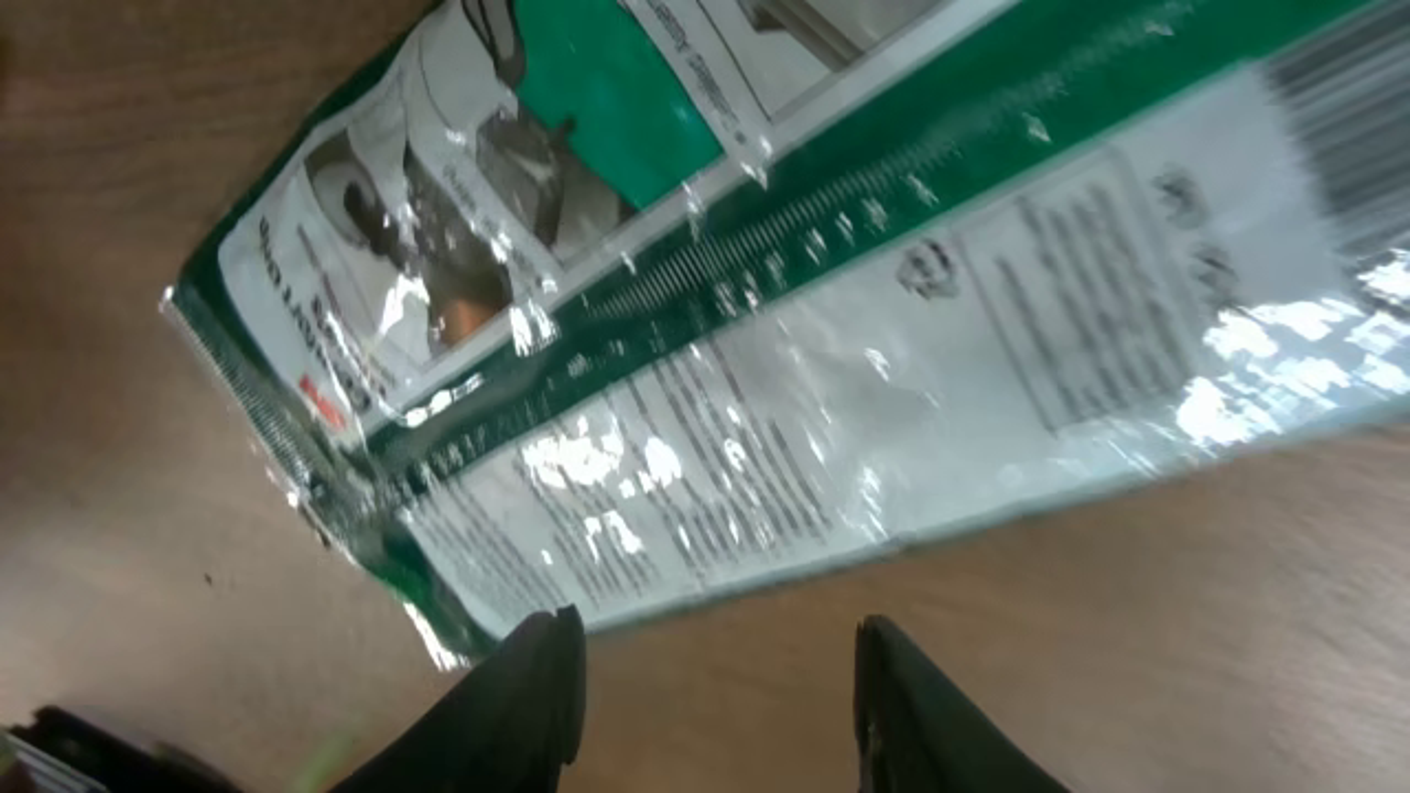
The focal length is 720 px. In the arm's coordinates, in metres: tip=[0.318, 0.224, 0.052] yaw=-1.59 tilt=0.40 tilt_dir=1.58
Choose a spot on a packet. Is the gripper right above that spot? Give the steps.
Packet: at (701, 296)
Spot straight below the gripper: (796, 481)
Offset right in the image ≈ -0.018 m
Offset up in the image ≈ 0.034 m
Image right, in the arm's axes = (cos(yaw), sin(yaw)) = (cos(-1.59), sin(-1.59)) = (-0.019, -1.000)
Image up, in the arm's axes = (-sin(yaw), cos(yaw)) = (1.000, -0.019)
Move = offset right × image right + offset up × image up = -0.018 × (-0.019, -1.000) + 0.034 × (1.000, -0.019) = (0.034, 0.017) m
Target = tip + move = (0.318, 0.224) + (0.034, 0.017) = (0.352, 0.241) m
Length of the move = √(0.034² + 0.017²) = 0.038 m
Lined up (within 0.02 m)? 0.038 ≥ 0.02, so no
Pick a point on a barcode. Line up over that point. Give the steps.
Barcode: at (1345, 73)
Spot straight below the gripper: (796, 481)
Offset right in the image ≈ 0.061 m
Offset up in the image ≈ 0.070 m
Image right, in the arm's axes = (cos(yaw), sin(yaw)) = (cos(-1.59), sin(-1.59)) = (-0.019, -1.000)
Image up, in the arm's axes = (-sin(yaw), cos(yaw)) = (1.000, -0.019)
Move = offset right × image right + offset up × image up = 0.061 × (-0.019, -1.000) + 0.070 × (1.000, -0.019) = (0.069, -0.062) m
Target = tip + move = (0.318, 0.224) + (0.069, -0.062) = (0.387, 0.162) m
Length of the move = √(0.069² + (-0.062)²) = 0.093 m
Already lined up (within 0.02 m)? 0.093 ≥ 0.02, so no
